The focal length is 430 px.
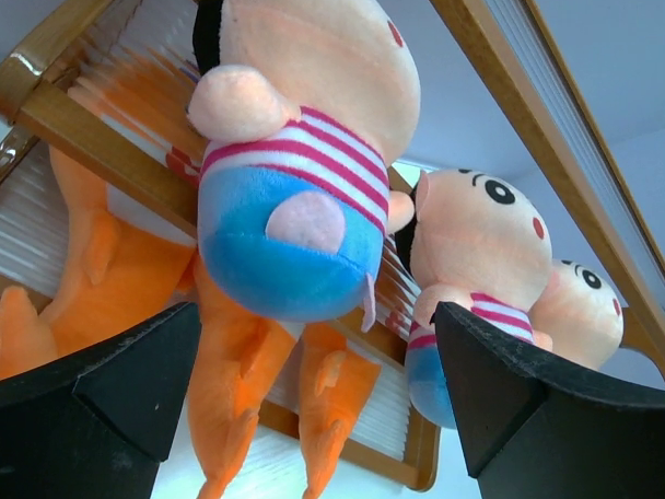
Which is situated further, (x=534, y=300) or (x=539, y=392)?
(x=534, y=300)

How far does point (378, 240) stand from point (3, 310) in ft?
0.583

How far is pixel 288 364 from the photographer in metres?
0.392

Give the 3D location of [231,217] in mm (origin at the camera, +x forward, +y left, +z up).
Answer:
(148, 35, 11)

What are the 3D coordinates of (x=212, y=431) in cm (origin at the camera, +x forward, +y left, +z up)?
(25.2, 7.2, -10.9)

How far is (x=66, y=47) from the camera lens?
166 mm

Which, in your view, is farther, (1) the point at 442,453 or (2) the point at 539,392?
(1) the point at 442,453

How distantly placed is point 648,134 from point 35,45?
93.8 centimetres

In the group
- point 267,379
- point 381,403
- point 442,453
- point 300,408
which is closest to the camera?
point 267,379

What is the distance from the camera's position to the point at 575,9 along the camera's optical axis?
14.78 inches

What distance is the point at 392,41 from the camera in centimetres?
15.5

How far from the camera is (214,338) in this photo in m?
0.282

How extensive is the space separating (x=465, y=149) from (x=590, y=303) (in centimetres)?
42.5

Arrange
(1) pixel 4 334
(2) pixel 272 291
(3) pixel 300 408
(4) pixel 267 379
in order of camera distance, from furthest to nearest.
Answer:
(3) pixel 300 408
(4) pixel 267 379
(1) pixel 4 334
(2) pixel 272 291

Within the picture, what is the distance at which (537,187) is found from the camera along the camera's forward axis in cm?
91.6

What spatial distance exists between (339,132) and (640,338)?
15.29 inches

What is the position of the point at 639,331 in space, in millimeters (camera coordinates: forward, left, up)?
(395, -288, -77)

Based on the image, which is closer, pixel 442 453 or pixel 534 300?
pixel 534 300

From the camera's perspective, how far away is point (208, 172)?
159 mm

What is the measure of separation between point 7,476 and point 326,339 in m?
0.287

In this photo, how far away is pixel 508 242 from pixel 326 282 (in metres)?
0.142

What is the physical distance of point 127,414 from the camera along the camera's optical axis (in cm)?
9.7

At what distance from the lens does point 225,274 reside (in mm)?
154
